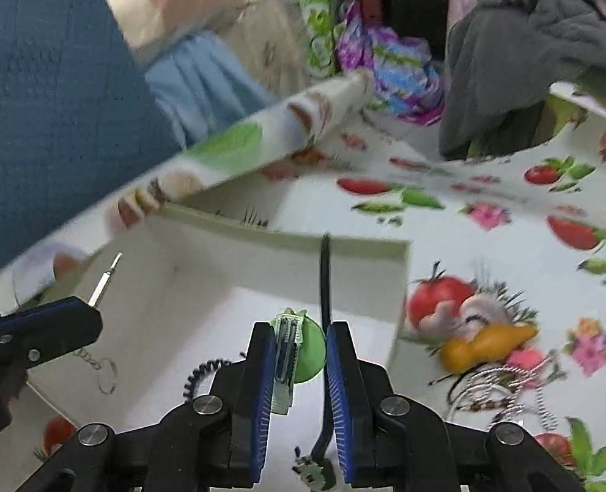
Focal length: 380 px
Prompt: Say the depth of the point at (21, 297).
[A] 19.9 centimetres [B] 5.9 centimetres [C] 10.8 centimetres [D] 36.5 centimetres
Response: A

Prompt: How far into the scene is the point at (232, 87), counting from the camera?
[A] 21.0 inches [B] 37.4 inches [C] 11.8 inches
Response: A

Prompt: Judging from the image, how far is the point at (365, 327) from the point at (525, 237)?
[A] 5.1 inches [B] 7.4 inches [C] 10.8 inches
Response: B

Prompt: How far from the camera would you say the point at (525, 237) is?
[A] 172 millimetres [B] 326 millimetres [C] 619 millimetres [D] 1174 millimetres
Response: B

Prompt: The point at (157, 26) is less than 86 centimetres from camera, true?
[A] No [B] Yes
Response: B

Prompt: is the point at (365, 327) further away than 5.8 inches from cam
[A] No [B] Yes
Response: B

